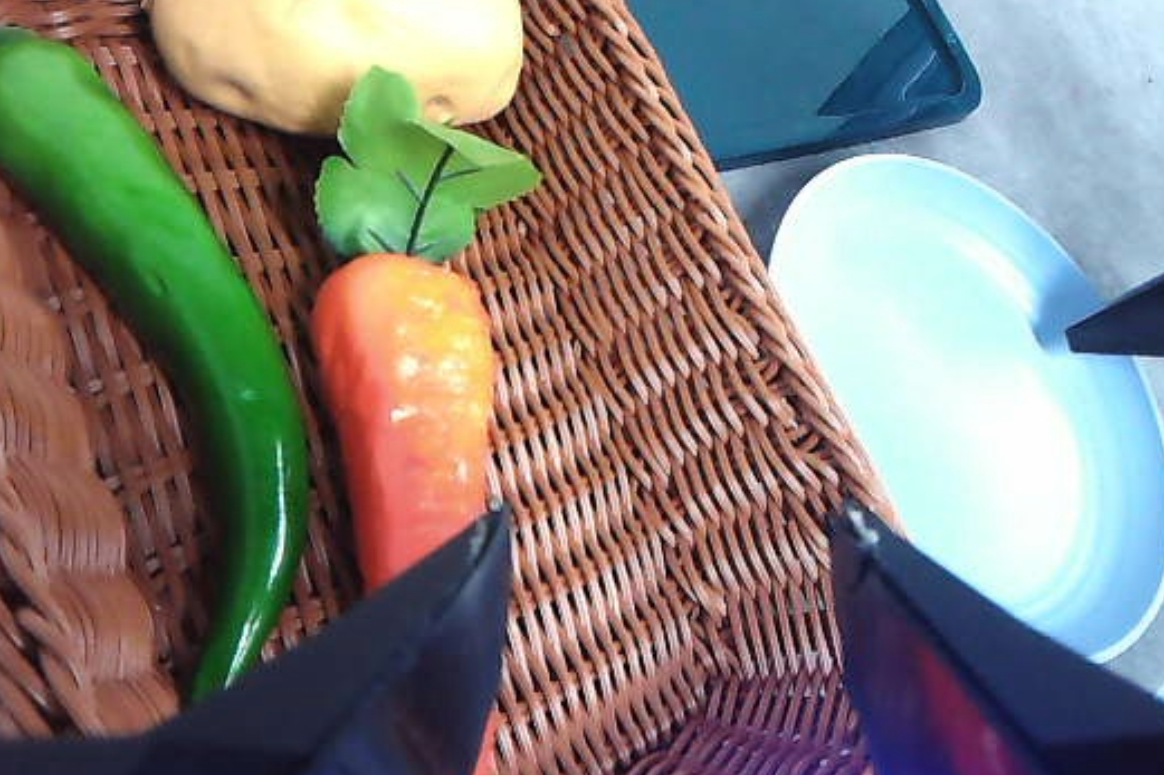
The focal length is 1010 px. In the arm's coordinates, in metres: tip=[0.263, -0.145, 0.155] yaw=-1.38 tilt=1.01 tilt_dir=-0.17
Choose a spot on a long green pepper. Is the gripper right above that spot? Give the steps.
Long green pepper: pixel (157, 286)
Spot straight below the gripper: (385, 733)
Gap right in the image ≈ -0.071 m
Gap up in the image ≈ 0.079 m
Image right, in the arm's axes = (cos(yaw), sin(yaw)) = (cos(-1.38), sin(-1.38)) = (0.190, -0.982)
Image up, in the arm's axes = (-sin(yaw), cos(yaw)) = (0.982, 0.190)
Move = gap right * image right + gap up * image up = -0.071 * (0.190, -0.982) + 0.079 * (0.982, 0.190) = (0.064, 0.085) m
Goal = tip + move = (0.263, -0.145) + (0.064, 0.085) = (0.327, -0.060) m
Length of the move = sqrt(0.064^2 + 0.085^2) = 0.106 m
Lined up (within 0.02 m)? 0.106 >= 0.02, so no
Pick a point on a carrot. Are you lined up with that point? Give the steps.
Carrot: pixel (407, 412)
Spot straight below the gripper: (385, 733)
Gap right in the image ≈ -0.016 m (measured parallel to the ground, though from here the point appears right of the landing spot)
Gap up in the image ≈ 0.061 m
Image right, in the arm's axes = (cos(yaw), sin(yaw)) = (cos(-1.38), sin(-1.38)) = (0.190, -0.982)
Image up, in the arm's axes = (-sin(yaw), cos(yaw)) = (0.982, 0.190)
Move = gap right * image right + gap up * image up = -0.016 * (0.190, -0.982) + 0.061 * (0.982, 0.190) = (0.057, 0.027) m
Goal = tip + move = (0.263, -0.145) + (0.057, 0.027) = (0.320, -0.118) m
Length of the move = sqrt(0.057^2 + 0.027^2) = 0.063 m
Lined up (within 0.02 m)? 0.063 >= 0.02, so no
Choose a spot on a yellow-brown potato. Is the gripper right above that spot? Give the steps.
Yellow-brown potato: pixel (340, 3)
Spot straight below the gripper: (385, 733)
Gap right in the image ≈ -0.051 m
Gap up in the image ≈ 0.148 m
Image right, in the arm's axes = (cos(yaw), sin(yaw)) = (cos(-1.38), sin(-1.38)) = (0.190, -0.982)
Image up, in the arm's axes = (-sin(yaw), cos(yaw)) = (0.982, 0.190)
Move = gap right * image right + gap up * image up = -0.051 * (0.190, -0.982) + 0.148 * (0.982, 0.190) = (0.136, 0.078) m
Goal = tip + move = (0.263, -0.145) + (0.136, 0.078) = (0.399, -0.067) m
Length of the move = sqrt(0.136^2 + 0.078^2) = 0.157 m
Lined up (within 0.02 m)? 0.157 >= 0.02, so no
